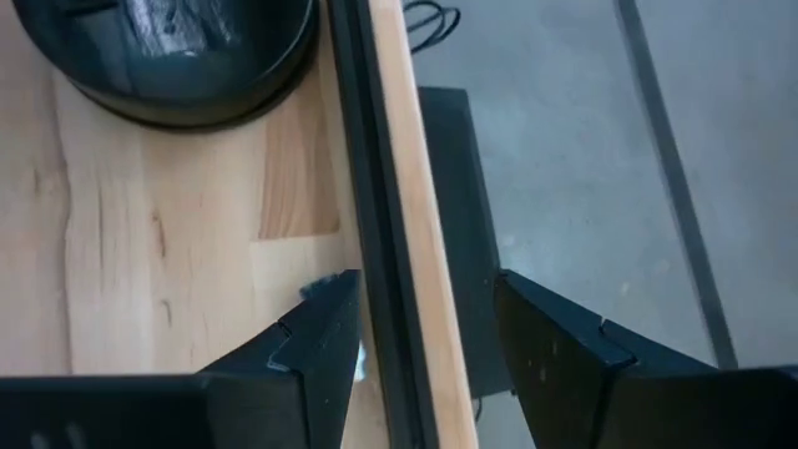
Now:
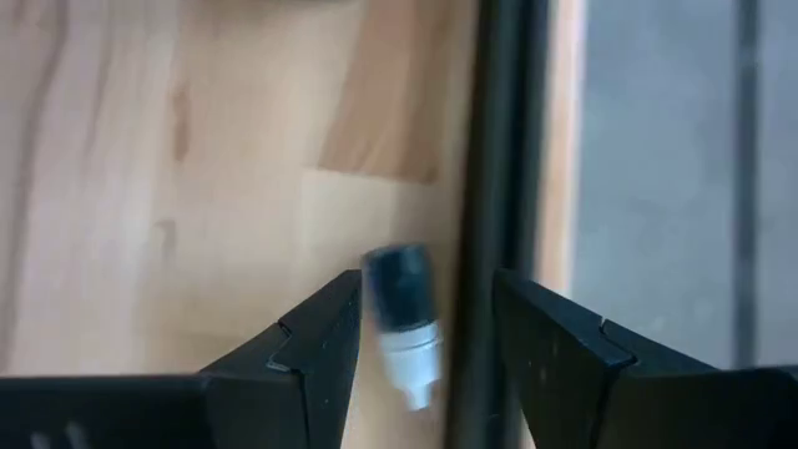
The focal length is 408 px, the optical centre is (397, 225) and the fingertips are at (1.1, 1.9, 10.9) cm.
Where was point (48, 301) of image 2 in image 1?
[94, 372]
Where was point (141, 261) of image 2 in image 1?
[152, 333]
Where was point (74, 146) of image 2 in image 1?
[92, 266]
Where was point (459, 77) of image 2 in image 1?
[341, 157]
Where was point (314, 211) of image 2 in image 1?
[262, 269]
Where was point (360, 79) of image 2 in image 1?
[274, 174]
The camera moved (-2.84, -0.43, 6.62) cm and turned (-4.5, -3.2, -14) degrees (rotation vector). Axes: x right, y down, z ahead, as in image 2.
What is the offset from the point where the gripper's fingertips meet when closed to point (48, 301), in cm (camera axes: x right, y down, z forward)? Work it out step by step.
In image 1: (94, 372)
Lens distortion: small
Without the rotation = (94, 372) rotated by (4.5, 3.2, 14) degrees = (112, 262)
Shift in x = 112 - 48 = 64 px
Pixels from centre = 112 - 397 = -285 px
Depth = (focal length * move right - pixels from centre * move ahead) / shift = (408 * (-2.84) - (-285) * 6.62) / 64 = (-1158.72 - (-1886.7)) / 64 = 727.98 / 64 = 11.4 cm
Right of the camera ~ -9.9 cm
Down from the camera ~ 2.2 cm
Offset = (right, down, depth) - fingertips = (-9.9, 2.2, 11.4) - (1.1, 1.9, 10.9) = (-11.0, 0.3, 0.5) cm
Would the fingertips close on that exact spot? no
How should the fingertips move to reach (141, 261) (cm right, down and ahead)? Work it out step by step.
In image 1: (152, 333)
Lens distortion: small
Without the rotation = (152, 333) rotated by (4.5, 3.2, 14) degrees = (170, 240)
Shift in x = 170 - 141 = 29 px
Pixels from centre = 170 - 397 = -227 px
Depth = (focal length * move right - pixels from centre * move ahead) / shift = (408 * (-2.84) - (-227) * 6.62) / 29 = (-1158.72 - (-1502.74)) / 29 = 344.02 / 29 = 11.9 cm
Right of the camera = (x - centre x) * depth / focal length = (141 - 397) * 11.9 / 408 = -7.5 cm
Down from the camera = (y - centre y) * depth / focal length = (261 - 225) * 11.9 / 408 = 1.1 cm
Offset = (right, down, depth) - fingertips = (-7.5, 1.1, 11.9) - (1.1, 1.9, 10.9) = (-8.6, -0.8, 1.0) cm
Would the fingertips close on that exact spot? no
